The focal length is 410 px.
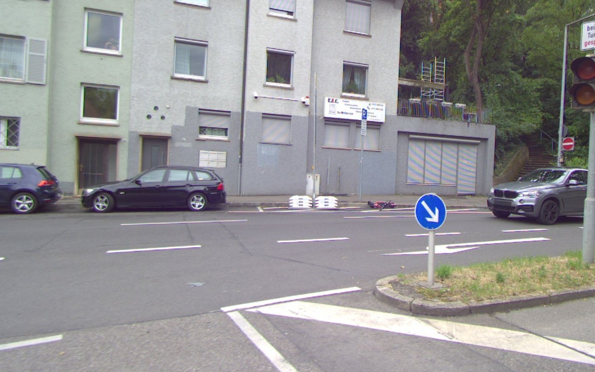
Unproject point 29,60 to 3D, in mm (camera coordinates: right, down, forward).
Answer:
(-9729, -4419, 15479)

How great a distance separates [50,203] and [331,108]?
11716 millimetres

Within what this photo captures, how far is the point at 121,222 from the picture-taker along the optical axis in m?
10.4

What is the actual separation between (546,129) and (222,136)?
24.0m

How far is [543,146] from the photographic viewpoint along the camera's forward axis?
92.5 ft

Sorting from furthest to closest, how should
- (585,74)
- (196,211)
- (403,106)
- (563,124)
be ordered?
(563,124) > (403,106) > (196,211) > (585,74)

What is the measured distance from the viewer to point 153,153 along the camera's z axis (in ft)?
57.8

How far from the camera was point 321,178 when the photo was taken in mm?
19452

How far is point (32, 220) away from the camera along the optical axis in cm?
1063

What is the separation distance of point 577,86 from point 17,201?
14.2m

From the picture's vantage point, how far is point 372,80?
19.9 meters

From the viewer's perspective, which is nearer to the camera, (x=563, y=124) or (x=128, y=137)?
(x=128, y=137)

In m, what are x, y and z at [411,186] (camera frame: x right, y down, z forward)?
(5.93, 0.00, 21.14)

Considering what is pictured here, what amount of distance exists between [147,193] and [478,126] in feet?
56.4

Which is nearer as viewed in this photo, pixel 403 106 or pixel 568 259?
pixel 568 259

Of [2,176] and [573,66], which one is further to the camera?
[2,176]

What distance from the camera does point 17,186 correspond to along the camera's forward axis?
12.5 meters

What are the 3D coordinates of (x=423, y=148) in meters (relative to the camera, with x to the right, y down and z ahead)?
(6.63, -1.90, 21.19)

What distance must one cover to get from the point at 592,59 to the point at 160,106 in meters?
15.3

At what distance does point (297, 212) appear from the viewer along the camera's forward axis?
1265 cm

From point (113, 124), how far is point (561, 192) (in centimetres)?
1627

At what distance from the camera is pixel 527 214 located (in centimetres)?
1332

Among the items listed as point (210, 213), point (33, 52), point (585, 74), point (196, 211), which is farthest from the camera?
point (33, 52)
